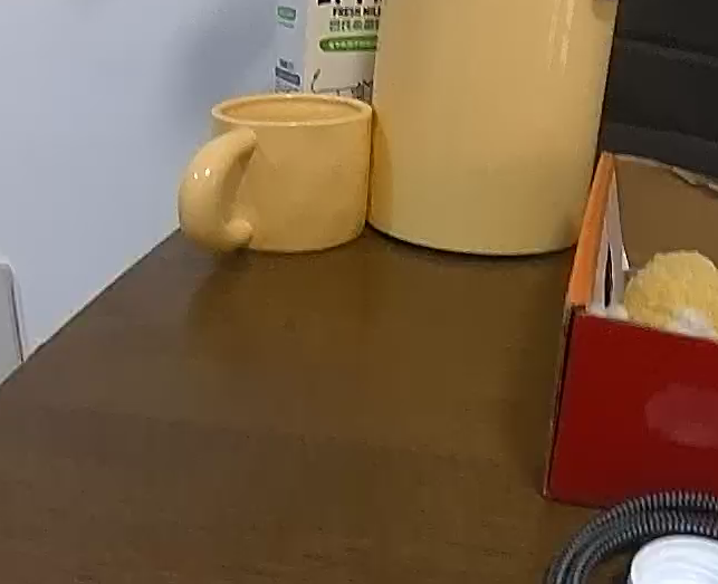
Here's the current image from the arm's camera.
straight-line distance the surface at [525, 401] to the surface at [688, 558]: 12 cm
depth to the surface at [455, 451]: 30 cm
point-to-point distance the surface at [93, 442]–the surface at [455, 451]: 14 cm
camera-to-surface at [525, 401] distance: 33 cm
